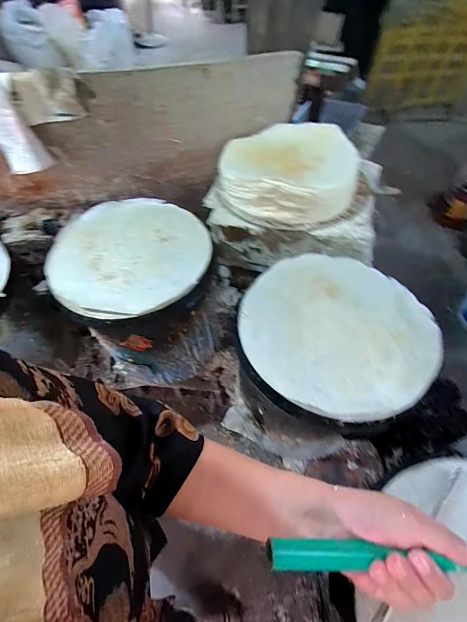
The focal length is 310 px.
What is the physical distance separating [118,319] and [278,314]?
348 millimetres

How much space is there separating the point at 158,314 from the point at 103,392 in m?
0.396

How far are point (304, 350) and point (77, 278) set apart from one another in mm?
544

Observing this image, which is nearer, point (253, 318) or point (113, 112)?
point (253, 318)

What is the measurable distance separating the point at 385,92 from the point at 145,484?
235.9 centimetres

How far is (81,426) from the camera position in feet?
0.620

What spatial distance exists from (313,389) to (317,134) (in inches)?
26.13

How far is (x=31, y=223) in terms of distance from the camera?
3.180ft

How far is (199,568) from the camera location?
1103 mm

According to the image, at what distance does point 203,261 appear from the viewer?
0.738 meters

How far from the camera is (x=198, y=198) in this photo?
1260mm

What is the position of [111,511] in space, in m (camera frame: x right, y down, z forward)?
(-0.097, 0.161, 0.248)

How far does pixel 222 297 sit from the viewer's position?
3.974ft

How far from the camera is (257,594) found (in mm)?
1081

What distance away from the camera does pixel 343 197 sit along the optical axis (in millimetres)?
835

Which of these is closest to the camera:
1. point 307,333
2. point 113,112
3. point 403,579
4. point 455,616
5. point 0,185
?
point 403,579

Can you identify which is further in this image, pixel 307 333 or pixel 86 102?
pixel 86 102

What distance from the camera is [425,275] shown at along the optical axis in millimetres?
1754

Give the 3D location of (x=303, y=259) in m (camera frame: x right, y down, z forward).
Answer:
(0.164, -0.121, 0.723)

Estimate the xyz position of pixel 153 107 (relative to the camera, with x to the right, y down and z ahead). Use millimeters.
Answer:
(-230, -591, 896)

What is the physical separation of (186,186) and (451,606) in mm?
1277

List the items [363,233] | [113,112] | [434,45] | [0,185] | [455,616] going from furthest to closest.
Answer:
[434,45] → [0,185] → [113,112] → [363,233] → [455,616]
